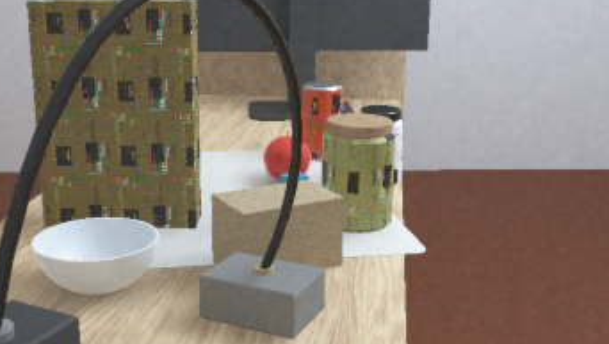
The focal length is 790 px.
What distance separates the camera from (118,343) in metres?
0.697

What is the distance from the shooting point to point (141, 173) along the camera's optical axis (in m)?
0.960

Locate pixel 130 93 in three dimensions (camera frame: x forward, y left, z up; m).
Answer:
(0.933, 0.208, 0.093)

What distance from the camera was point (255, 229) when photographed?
2.643 feet

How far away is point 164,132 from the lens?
947 mm

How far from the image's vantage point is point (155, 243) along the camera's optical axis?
79.7cm

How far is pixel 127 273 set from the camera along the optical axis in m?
0.770

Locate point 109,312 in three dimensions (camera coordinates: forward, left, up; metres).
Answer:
(0.754, 0.188, -0.135)

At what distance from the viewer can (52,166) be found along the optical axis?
95.7cm

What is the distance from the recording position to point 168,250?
0.909 meters

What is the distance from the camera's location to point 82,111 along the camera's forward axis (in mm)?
939
